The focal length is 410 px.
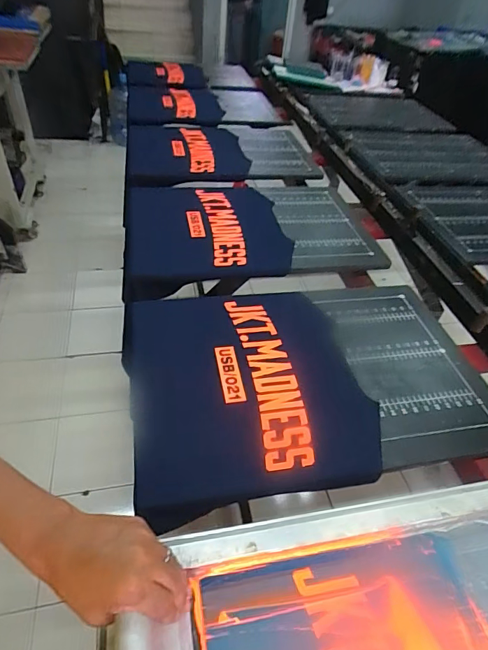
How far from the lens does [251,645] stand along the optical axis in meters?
0.42

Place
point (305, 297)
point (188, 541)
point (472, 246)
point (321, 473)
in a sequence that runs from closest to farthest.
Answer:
1. point (188, 541)
2. point (321, 473)
3. point (305, 297)
4. point (472, 246)

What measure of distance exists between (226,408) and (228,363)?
0.09 meters

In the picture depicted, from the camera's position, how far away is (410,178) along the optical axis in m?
1.36

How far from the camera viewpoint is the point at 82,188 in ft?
7.98

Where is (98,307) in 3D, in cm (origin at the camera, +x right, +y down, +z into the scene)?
(-65.6, -7.7, 184.3)

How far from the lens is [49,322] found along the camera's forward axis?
1.75m

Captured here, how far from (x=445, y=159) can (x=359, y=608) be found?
143.6cm

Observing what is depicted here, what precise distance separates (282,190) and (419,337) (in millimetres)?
602

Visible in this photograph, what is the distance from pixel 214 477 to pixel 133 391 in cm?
20.3

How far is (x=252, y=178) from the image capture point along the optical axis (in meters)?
1.17

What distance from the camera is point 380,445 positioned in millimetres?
608

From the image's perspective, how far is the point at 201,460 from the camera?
1.862 ft

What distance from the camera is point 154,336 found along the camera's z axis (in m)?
0.74

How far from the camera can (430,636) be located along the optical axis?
442 mm

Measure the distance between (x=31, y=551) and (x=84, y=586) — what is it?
0.06m

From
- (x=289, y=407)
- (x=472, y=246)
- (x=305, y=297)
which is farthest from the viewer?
(x=472, y=246)

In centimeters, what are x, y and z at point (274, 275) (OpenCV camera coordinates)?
(6.6, -10.8, 89.0)

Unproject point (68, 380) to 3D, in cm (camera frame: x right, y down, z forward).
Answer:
(-68.8, 21.8, 160.2)

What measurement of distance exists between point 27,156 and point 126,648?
2602 millimetres

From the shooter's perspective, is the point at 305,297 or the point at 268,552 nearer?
the point at 268,552

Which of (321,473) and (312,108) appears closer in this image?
(321,473)

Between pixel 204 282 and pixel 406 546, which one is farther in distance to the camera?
pixel 204 282
